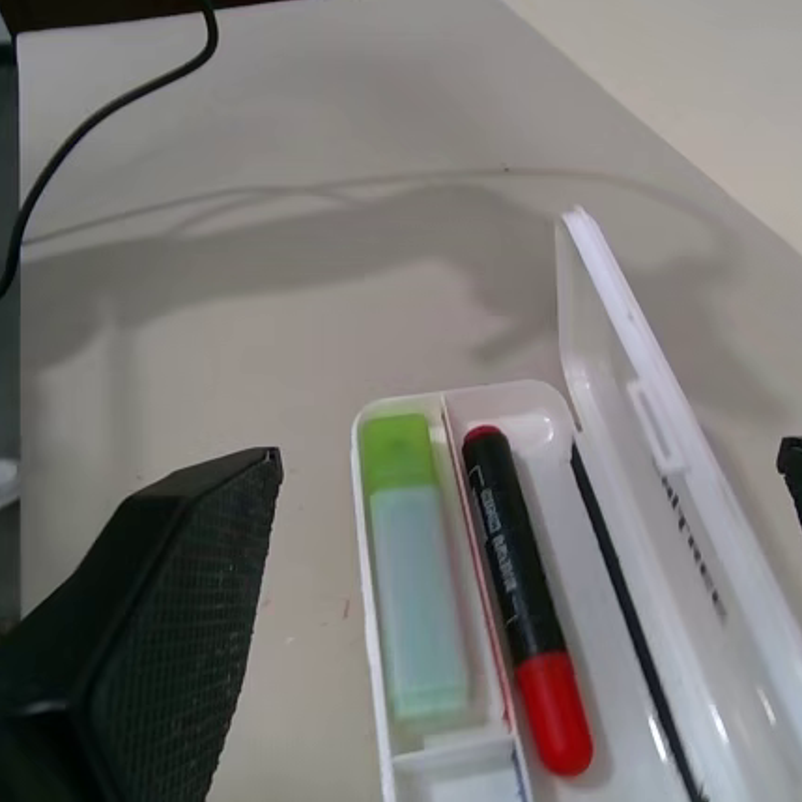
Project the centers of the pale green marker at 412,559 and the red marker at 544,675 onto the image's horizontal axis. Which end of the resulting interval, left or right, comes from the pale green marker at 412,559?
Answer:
Left.
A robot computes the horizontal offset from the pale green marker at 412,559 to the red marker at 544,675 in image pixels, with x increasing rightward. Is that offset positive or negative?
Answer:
Positive.
